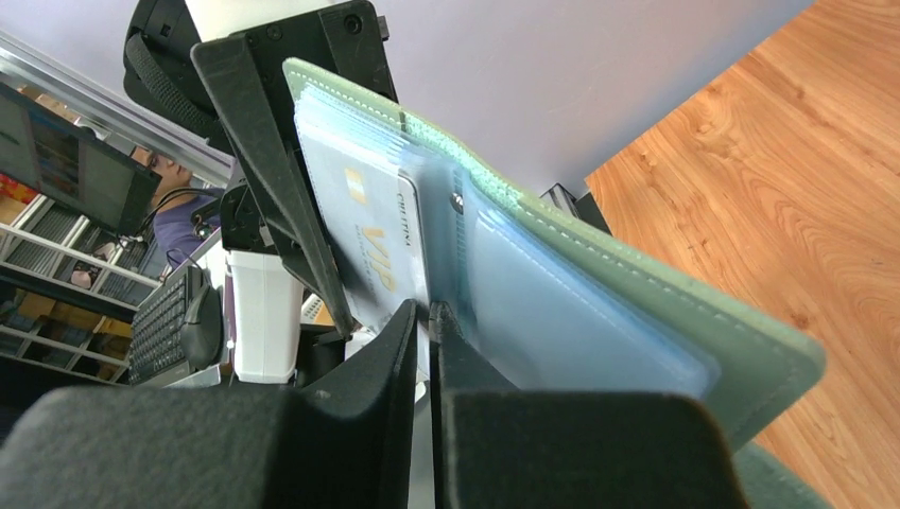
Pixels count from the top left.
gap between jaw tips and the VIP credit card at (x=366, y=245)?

roughly 3cm

